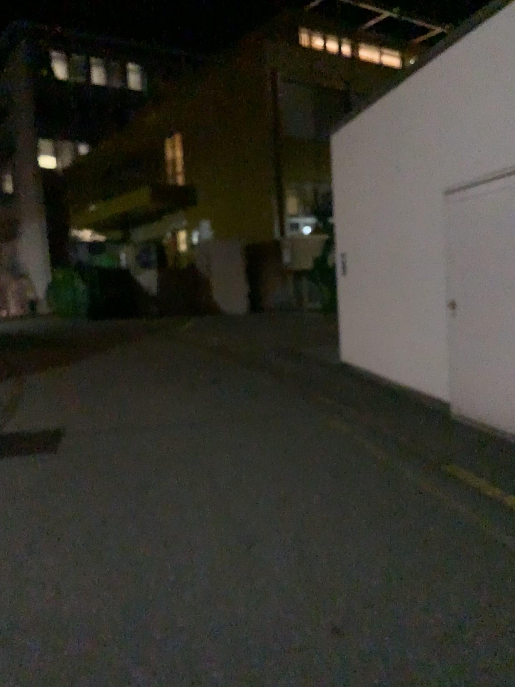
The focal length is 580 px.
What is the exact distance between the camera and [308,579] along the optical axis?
278 centimetres

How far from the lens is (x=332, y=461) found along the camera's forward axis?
4.46 metres

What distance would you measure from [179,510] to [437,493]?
1664mm

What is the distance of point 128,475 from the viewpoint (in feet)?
13.9

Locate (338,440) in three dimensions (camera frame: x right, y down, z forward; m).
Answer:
(0.70, 0.89, 4.98)

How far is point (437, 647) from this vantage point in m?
2.28

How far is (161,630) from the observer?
2.43 metres

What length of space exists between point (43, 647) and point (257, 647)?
863 mm

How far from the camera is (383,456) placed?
179 inches

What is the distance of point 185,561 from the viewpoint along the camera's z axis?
2.99m

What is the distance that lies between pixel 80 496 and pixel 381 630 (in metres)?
2.24

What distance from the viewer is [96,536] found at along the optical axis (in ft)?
10.7

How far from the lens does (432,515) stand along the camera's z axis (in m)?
3.48

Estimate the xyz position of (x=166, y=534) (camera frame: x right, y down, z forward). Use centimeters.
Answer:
(-51, 112, 330)

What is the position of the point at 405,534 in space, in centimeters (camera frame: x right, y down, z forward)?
(83, 110, 324)
